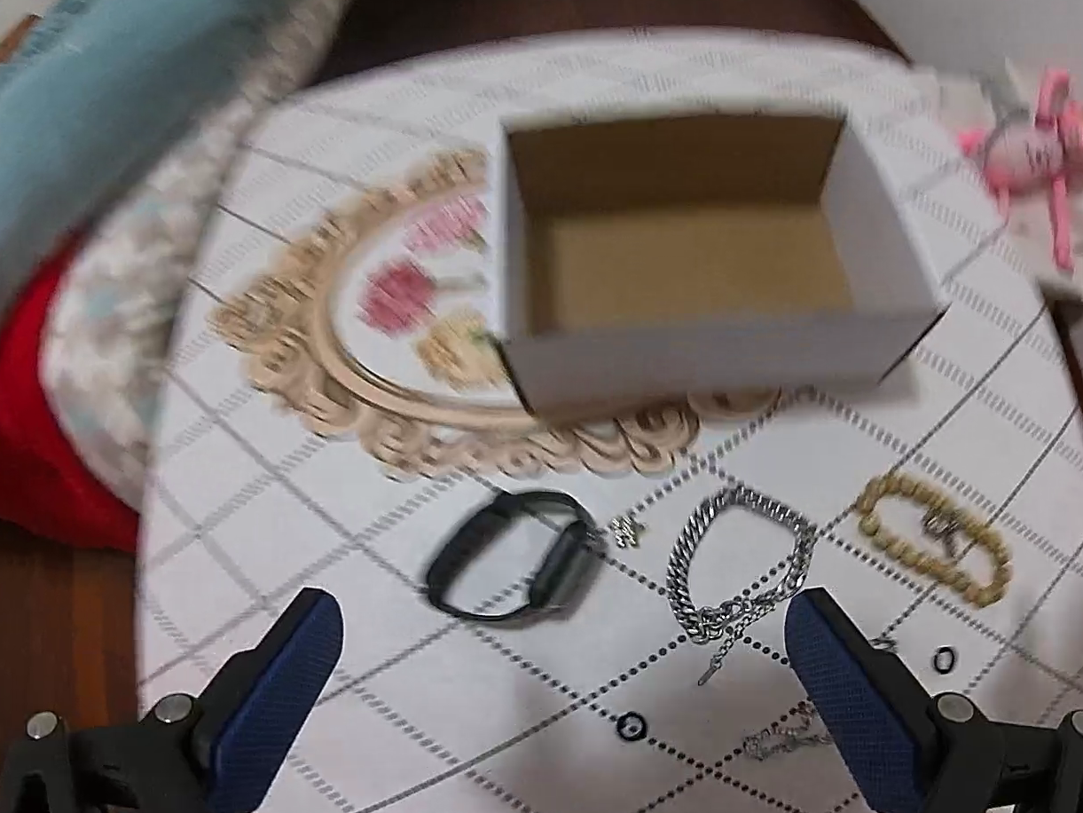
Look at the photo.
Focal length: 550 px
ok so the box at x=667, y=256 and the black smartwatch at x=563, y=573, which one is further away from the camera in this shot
The box, by depth.

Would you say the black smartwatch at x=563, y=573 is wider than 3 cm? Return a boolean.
true

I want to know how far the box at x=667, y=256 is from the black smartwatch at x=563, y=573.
About 164 mm apart.

